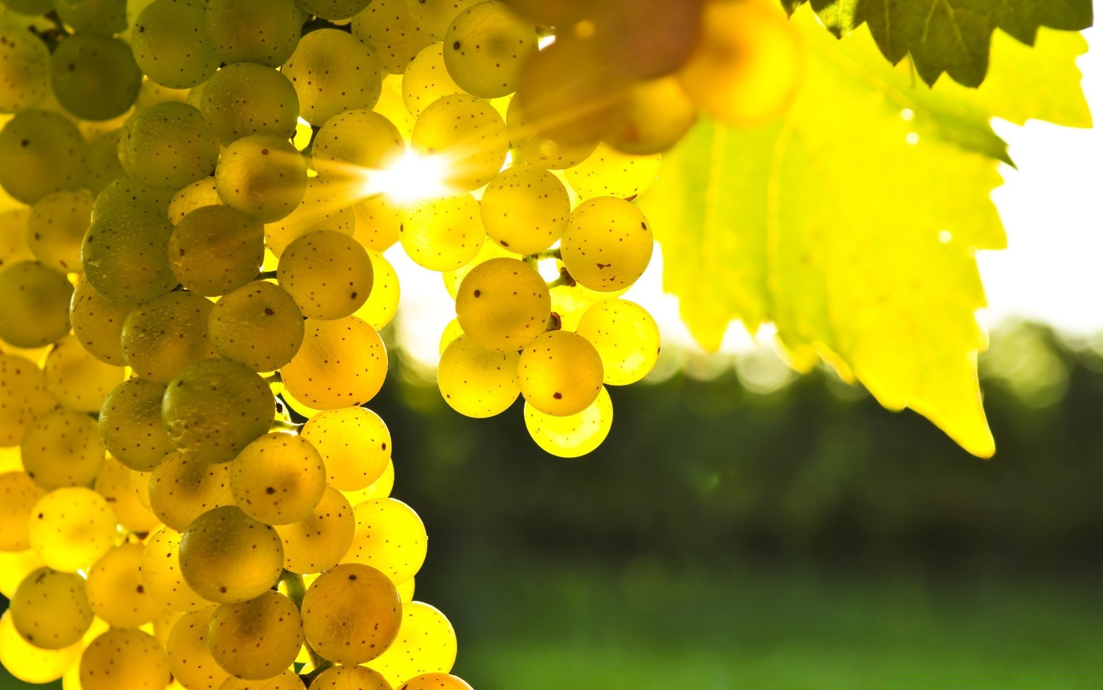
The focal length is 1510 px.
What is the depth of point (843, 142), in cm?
25.0
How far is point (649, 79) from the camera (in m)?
0.173
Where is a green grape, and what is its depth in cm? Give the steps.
Location: (216, 409)
Opposite edges: (164, 418), (274, 399)
Span in the image = sqrt((274 - 164)^2 + (418 - 399)^2) = 112 px
Actual span: about 1.5 cm
Distance from the camera = focal length * actual span / span in the image = 1510 * 1.5 / 112 = 20.2 cm
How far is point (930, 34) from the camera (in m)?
0.210
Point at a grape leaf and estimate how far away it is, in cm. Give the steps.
Location: (860, 219)
Opposite edges: (695, 334), (1082, 50)
Span in the image = sqrt((1082 - 695)^2 + (334 - 50)^2) = 480 px
Actual span: about 7.9 cm
Distance from the camera = focal length * actual span / span in the image = 1510 * 7.9 / 480 = 24.9 cm
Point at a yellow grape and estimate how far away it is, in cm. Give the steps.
Location: (336, 364)
Opposite edges: (288, 390), (382, 340)
Span in the image = sqrt((382 - 288)^2 + (390 - 340)^2) = 106 px
Actual span: about 1.5 cm
Distance from the camera = focal length * actual span / span in the image = 1510 * 1.5 / 106 = 21.4 cm
